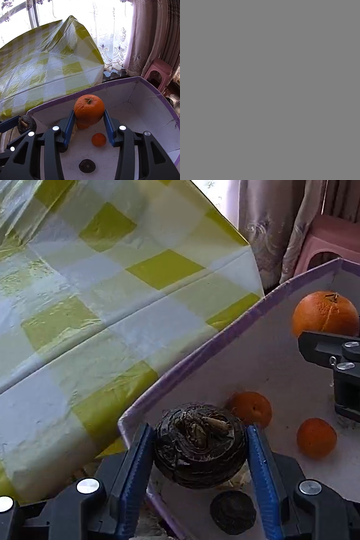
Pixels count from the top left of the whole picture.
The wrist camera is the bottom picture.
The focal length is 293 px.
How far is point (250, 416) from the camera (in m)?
0.26
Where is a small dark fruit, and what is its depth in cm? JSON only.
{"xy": [232, 512], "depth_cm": 20.0}
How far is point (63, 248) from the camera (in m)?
0.31
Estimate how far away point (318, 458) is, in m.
0.25
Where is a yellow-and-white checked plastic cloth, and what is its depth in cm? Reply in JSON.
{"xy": [11, 311], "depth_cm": 22.9}
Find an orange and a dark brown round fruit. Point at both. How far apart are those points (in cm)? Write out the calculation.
Orange: at (325, 313), depth ≈ 15.8 cm
Dark brown round fruit: at (199, 446), depth ≈ 11.2 cm
Offset in the image plane ≈ 9.5 cm
Depth offset = 15.8 - 11.2 = 4.6 cm
Total distance = sqrt(offset in the image plane^2 + depth offset^2) = sqrt(9.5^2 + 4.6^2) = 10.6 cm
